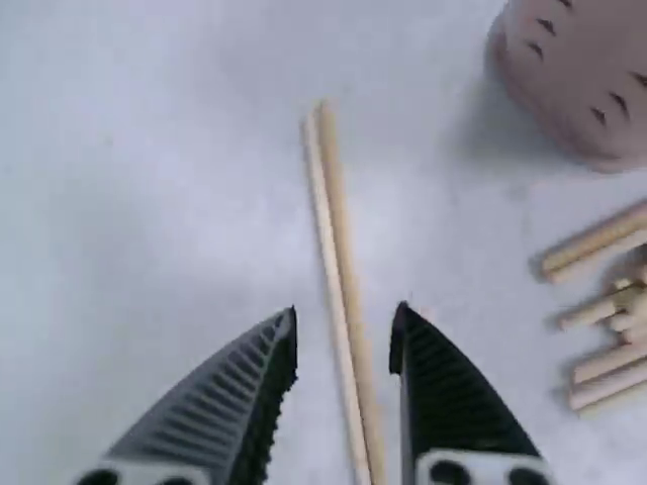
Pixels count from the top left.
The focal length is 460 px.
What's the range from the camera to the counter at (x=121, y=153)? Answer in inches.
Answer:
about 8.5 inches
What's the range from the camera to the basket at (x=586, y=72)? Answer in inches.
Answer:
about 5.1 inches
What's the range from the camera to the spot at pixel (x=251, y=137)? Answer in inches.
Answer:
about 7.9 inches
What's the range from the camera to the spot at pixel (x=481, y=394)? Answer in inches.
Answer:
about 3.8 inches
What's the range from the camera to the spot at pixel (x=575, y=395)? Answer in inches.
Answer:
about 6.5 inches
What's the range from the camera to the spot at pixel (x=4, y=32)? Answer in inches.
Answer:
about 9.4 inches
